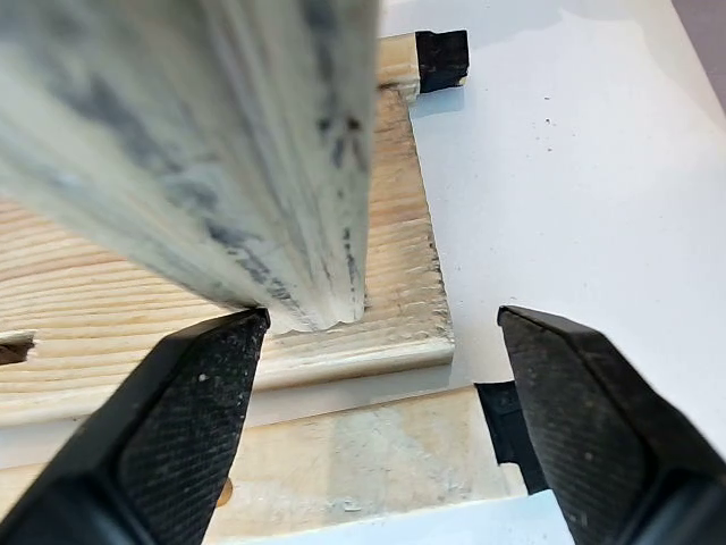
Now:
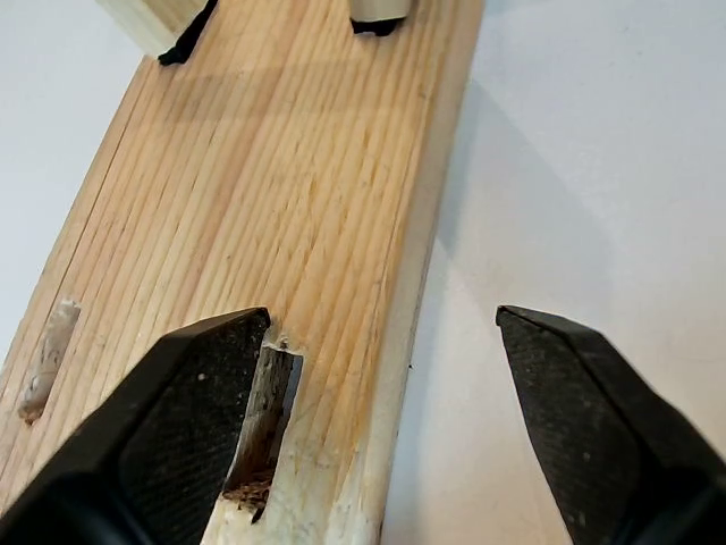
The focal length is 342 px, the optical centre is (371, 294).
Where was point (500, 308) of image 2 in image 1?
on the gripper
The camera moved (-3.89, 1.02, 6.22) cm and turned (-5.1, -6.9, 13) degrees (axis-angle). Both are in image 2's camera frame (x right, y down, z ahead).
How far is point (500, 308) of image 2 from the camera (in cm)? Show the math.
Match in image 1: it moves with the camera, so can't triangulate
Estimated depth ≈ 9.4 cm
